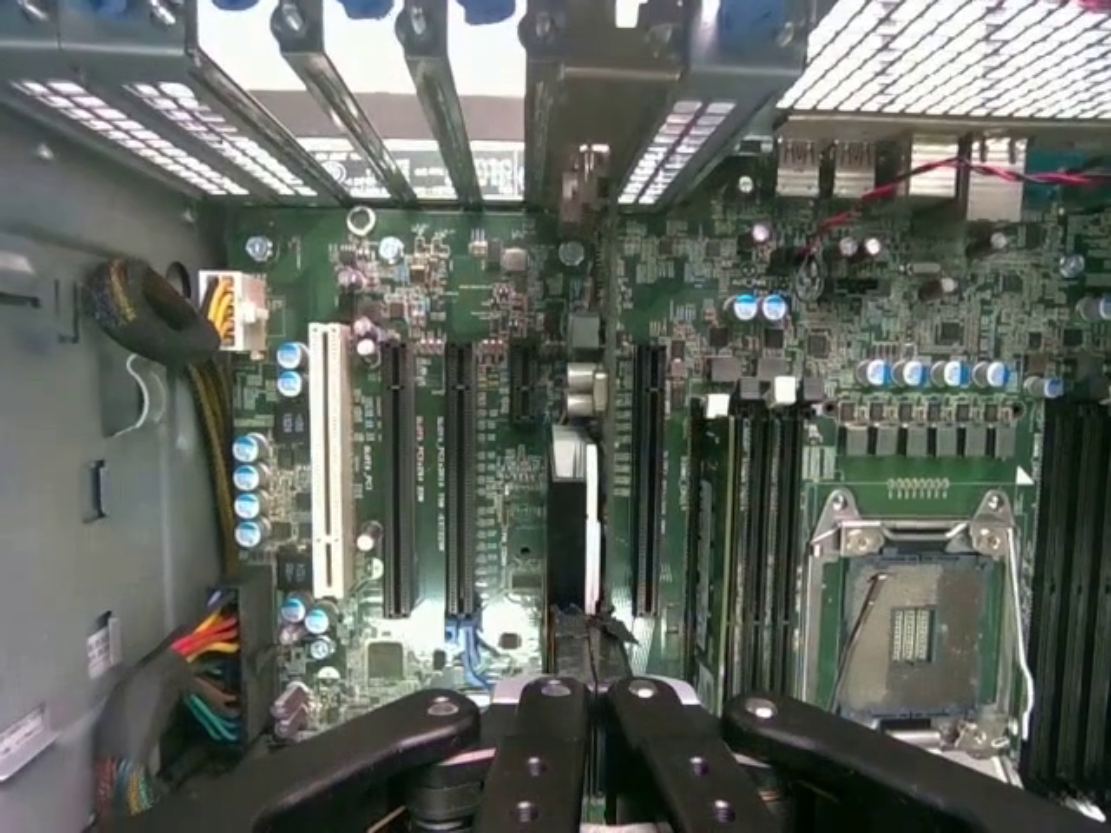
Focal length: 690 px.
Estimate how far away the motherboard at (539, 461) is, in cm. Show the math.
Actual span ≈ 27.0 cm
Endpoints: (237, 455), (1039, 473)
Apparent span = √((1039 − 237)² + (473 − 455)²) = 802 px
Depth = focal length × actual span / apparent span = 690 × 27.0 / 802 = 23.2 cm
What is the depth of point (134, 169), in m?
0.17
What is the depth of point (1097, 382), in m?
0.22
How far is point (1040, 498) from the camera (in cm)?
23.6
